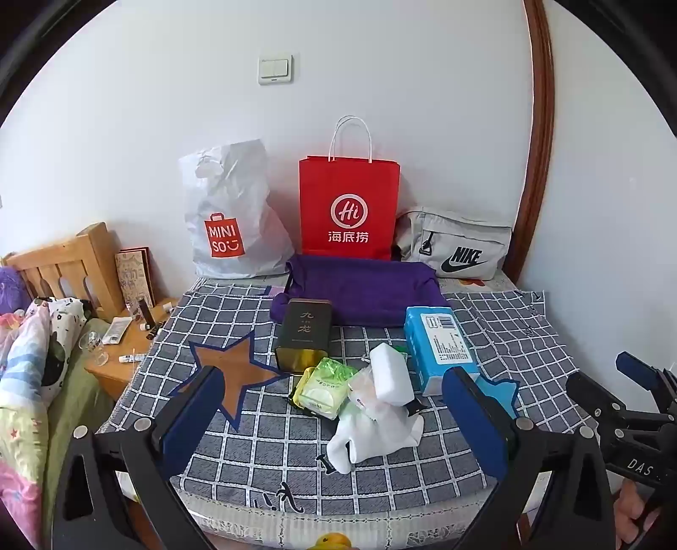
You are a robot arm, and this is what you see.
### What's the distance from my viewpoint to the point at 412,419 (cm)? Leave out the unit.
31.8

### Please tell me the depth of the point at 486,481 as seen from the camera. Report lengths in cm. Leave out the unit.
23.6

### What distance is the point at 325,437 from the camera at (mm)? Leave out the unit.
309

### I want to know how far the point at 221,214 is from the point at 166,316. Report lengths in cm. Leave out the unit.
47.7

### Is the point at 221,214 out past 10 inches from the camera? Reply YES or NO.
YES.

